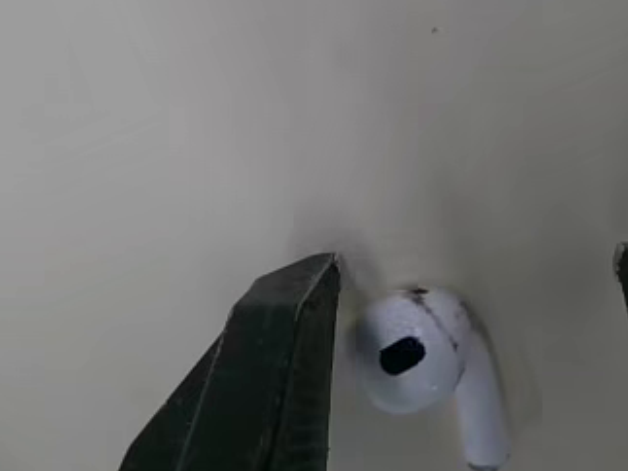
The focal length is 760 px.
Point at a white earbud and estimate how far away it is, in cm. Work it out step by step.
Position in the image: (420, 347)
Endpoints: (378, 404), (493, 366)
Span in pixels = √((493 - 378)² + (404 - 366)²) = 121 px
True span ≈ 1.7 cm
Distance = focal length × true span / span in pixels = 760 × 1.7 / 121 = 10.7 cm
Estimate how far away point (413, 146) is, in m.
0.102
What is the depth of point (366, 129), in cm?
10.1
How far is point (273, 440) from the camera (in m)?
0.065
